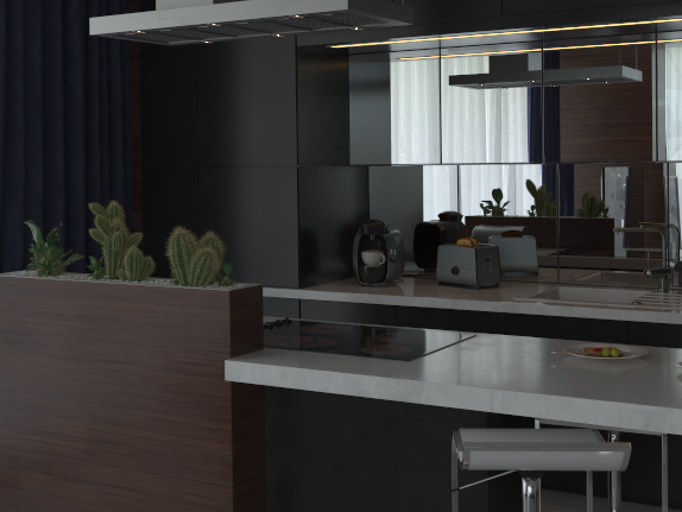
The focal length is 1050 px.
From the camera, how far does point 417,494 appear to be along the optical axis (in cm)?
308

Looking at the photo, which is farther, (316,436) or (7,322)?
(7,322)

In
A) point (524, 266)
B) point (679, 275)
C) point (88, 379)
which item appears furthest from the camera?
point (524, 266)

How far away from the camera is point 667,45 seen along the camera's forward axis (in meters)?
4.37

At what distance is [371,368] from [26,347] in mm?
1303

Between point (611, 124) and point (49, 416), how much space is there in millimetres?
2601

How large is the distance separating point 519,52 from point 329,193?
3.63 feet

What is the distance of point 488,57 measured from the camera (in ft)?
15.6

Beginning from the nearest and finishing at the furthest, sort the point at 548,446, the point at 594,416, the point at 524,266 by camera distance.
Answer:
the point at 548,446, the point at 594,416, the point at 524,266

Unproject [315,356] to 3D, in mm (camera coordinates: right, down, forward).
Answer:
(-77, 300, 3165)

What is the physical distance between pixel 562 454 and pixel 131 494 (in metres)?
1.57

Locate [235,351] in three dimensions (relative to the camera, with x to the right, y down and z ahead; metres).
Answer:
(-0.32, 0.28, 3.17)

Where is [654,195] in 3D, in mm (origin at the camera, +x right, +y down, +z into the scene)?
(1379, -269, 4651)

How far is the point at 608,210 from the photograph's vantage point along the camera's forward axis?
15.6ft

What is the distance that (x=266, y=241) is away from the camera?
192 inches

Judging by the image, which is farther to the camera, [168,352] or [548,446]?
[168,352]

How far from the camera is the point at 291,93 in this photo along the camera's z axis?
475 cm

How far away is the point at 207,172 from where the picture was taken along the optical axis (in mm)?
5029

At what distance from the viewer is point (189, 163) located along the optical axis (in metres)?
5.08

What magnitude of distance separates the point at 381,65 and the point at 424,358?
2.27 metres

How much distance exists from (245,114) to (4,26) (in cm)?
115

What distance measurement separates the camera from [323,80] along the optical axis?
494 cm

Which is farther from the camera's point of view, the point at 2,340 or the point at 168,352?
the point at 2,340
